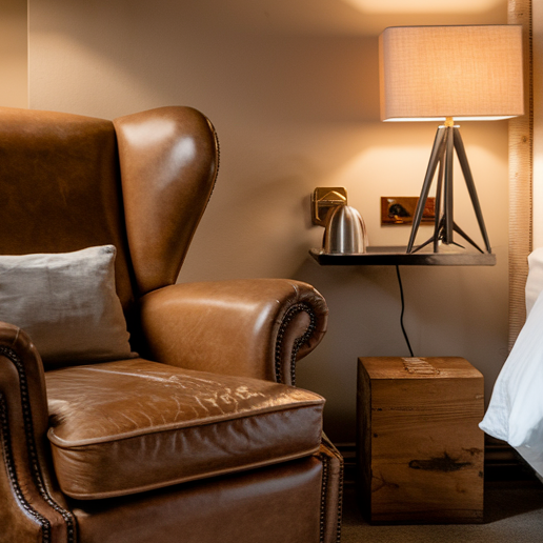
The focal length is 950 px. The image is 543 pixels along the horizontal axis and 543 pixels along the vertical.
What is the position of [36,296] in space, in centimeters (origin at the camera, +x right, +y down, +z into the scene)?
(-54, 6, 217)

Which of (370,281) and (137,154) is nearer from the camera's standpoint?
(137,154)

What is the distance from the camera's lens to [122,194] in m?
2.56

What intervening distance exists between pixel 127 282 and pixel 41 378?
0.76m

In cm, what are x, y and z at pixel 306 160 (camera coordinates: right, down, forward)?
(11, -34, 291)

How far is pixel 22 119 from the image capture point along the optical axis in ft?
8.05

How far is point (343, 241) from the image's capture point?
2733 mm

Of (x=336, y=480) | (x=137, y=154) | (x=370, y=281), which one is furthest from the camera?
(x=370, y=281)

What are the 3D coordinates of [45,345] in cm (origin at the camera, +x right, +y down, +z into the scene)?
(-51, 17, 217)

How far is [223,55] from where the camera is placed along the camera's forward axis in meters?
2.84

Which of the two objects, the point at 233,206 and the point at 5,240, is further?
the point at 233,206

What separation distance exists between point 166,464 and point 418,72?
1342 millimetres

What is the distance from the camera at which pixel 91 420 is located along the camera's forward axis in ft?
5.73

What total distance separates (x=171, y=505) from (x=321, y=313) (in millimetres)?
563

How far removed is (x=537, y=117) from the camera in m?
2.87

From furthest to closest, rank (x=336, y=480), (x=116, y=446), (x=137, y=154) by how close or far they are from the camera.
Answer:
(x=137, y=154) > (x=336, y=480) > (x=116, y=446)

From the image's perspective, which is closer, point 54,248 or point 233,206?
point 54,248

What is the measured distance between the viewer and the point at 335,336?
2984 mm

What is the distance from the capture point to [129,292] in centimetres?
250

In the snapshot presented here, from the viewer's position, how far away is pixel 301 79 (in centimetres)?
287

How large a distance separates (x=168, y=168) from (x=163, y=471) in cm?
90

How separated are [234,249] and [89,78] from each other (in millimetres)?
678

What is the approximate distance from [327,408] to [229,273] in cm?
52
